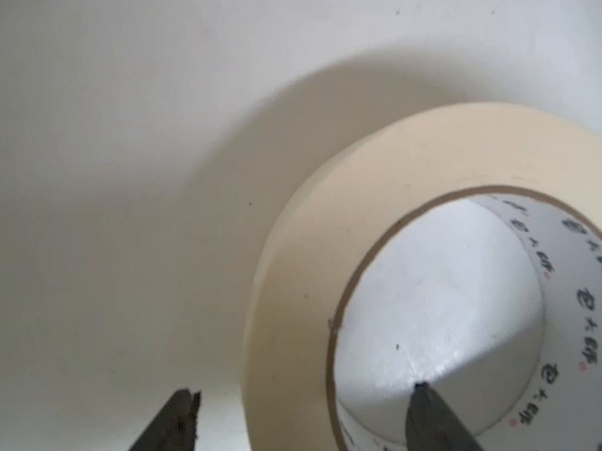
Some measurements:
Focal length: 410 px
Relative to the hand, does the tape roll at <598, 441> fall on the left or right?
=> Pretty sure it's right.
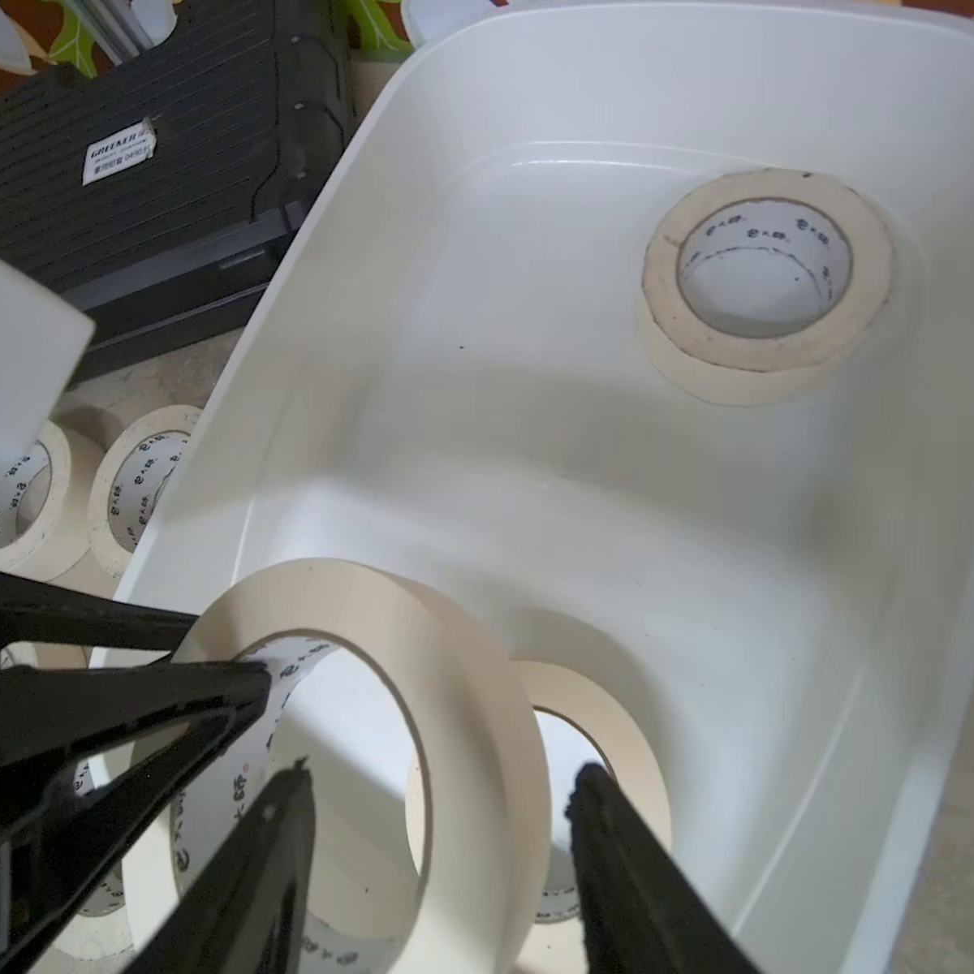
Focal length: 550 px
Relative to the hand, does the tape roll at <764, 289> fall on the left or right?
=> Pretty sure it's right.
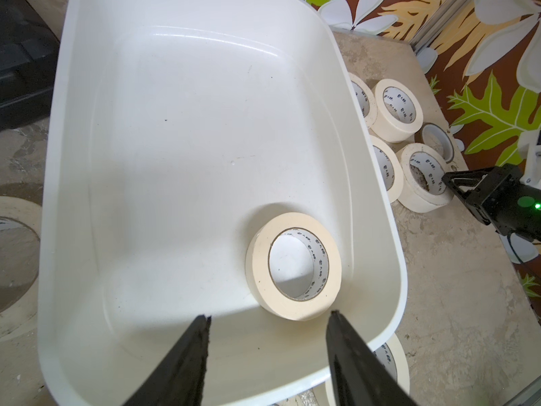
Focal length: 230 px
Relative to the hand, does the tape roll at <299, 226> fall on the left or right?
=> Pretty sure it's right.
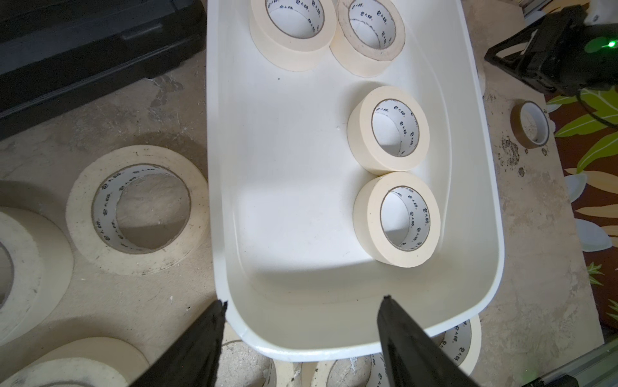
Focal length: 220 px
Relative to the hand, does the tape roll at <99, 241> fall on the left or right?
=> Pretty sure it's left.
